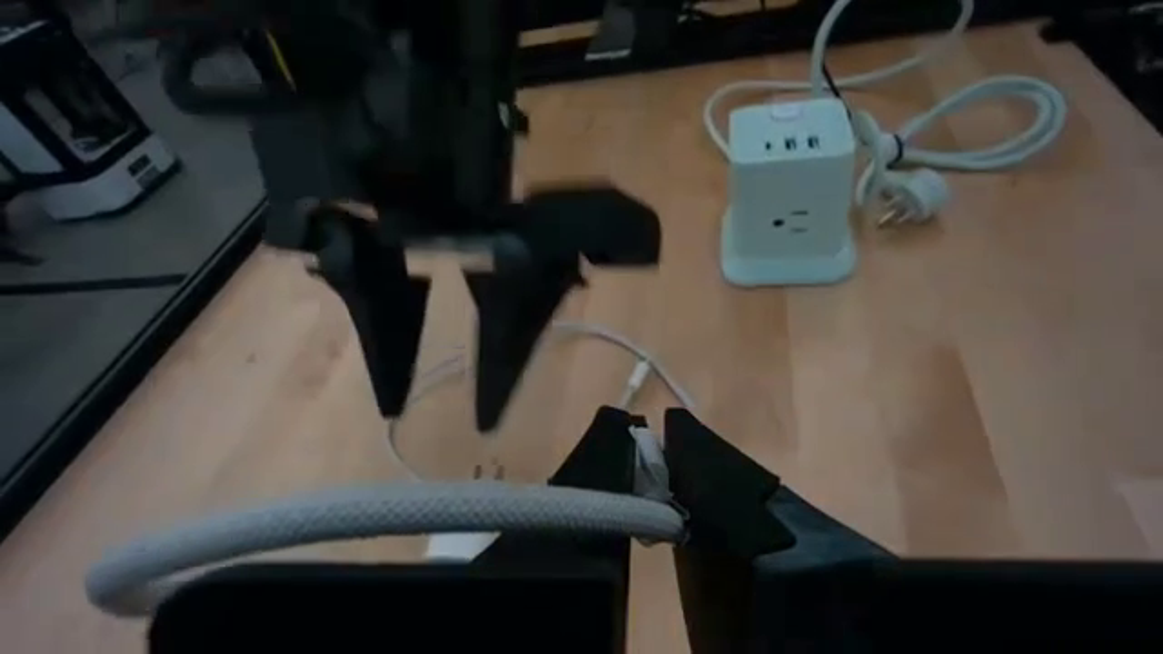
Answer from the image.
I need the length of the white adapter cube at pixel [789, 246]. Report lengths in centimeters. It comes to about 10.9 cm.
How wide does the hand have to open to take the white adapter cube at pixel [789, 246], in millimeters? Maybe 68 mm.
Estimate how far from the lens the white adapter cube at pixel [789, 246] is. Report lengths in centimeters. About 36.2 cm from the camera.
